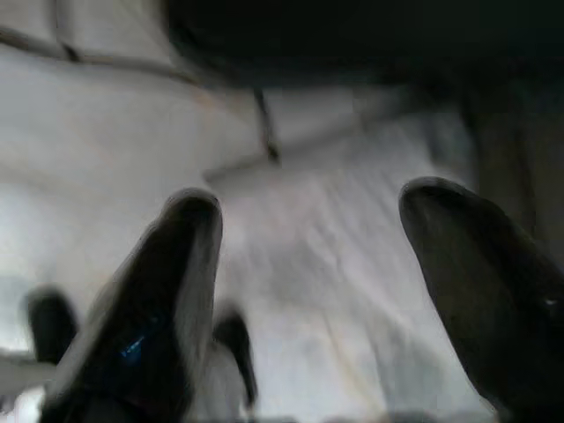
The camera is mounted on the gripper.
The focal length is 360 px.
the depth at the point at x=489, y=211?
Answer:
75 millimeters
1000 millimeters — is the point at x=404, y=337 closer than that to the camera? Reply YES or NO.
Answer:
YES
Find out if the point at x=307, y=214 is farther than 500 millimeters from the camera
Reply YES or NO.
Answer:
YES
